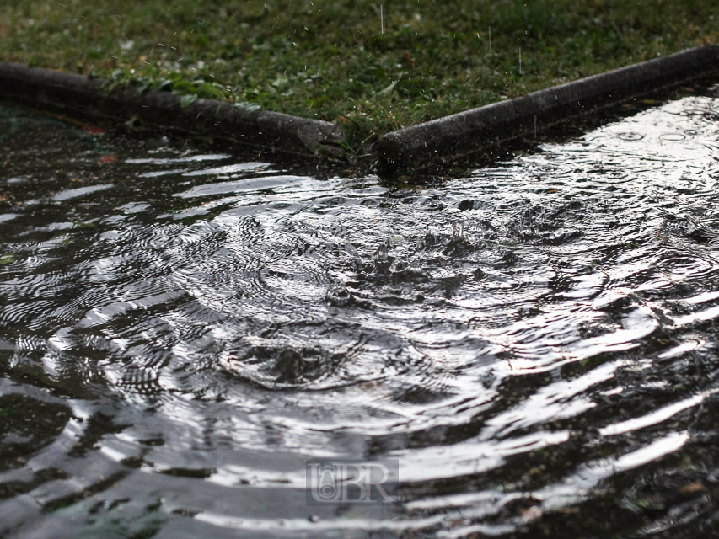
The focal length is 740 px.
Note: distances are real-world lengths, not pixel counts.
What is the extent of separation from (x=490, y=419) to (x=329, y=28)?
22.2 feet

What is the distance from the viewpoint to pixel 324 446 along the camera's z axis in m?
2.31

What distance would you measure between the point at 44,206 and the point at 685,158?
4.11m

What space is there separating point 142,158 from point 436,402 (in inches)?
150

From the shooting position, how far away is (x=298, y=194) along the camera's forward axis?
15.0 feet

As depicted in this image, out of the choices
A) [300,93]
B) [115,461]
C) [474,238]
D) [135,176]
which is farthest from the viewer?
[300,93]

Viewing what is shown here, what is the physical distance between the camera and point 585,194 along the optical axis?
14.1ft

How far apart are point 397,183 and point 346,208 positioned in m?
0.59

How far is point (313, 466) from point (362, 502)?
0.71 feet

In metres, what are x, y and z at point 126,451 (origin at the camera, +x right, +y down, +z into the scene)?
(-0.74, 0.58, 2.33)

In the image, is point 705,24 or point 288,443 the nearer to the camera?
point 288,443

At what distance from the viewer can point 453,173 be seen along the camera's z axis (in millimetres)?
4830

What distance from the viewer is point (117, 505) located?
2.11 metres

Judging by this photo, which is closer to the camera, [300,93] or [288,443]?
[288,443]

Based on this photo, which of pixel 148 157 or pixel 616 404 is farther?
pixel 148 157

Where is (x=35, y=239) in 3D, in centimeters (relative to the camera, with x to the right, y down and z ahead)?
(-181, -17, 411)

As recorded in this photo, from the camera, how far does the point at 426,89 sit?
20.3 feet

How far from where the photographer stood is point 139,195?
15.6ft

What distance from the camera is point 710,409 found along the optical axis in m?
2.38

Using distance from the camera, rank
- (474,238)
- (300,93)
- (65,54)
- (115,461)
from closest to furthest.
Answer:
(115,461) < (474,238) < (300,93) < (65,54)

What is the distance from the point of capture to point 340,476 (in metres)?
2.19

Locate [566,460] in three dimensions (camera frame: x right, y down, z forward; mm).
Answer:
(614, 565, 2194)

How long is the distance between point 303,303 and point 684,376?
1.50 metres
